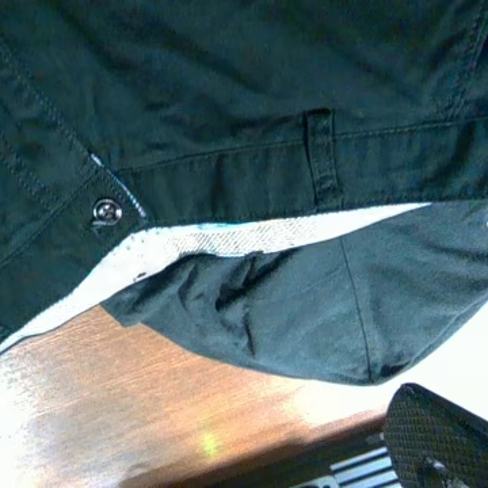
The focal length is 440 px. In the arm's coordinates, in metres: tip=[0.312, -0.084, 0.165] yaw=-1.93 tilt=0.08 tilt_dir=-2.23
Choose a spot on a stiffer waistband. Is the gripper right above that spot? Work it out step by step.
Stiffer waistband: at (321, 143)
Where the gripper would land: (159, 178)
Error right in the image ~ 0.083 m
Error up in the image ~ 0.021 m
Image right, in the arm's axes = (cos(yaw), sin(yaw)) = (cos(-1.93), sin(-1.93)) = (-0.352, -0.936)
Image up, in the arm's axes = (-sin(yaw), cos(yaw)) = (0.936, -0.352)
Move = error right * image right + error up * image up = 0.083 * (-0.352, -0.936) + 0.021 * (0.936, -0.352) = (-0.010, -0.085) m
Target = tip + move = (0.312, -0.084) + (-0.010, -0.085) = (0.302, -0.169) m
Length of the move = sqrt((-0.010)**2 + (-0.085)**2) = 0.086 m
Lined up (within 0.02 m)? 0.086 >= 0.02, so no
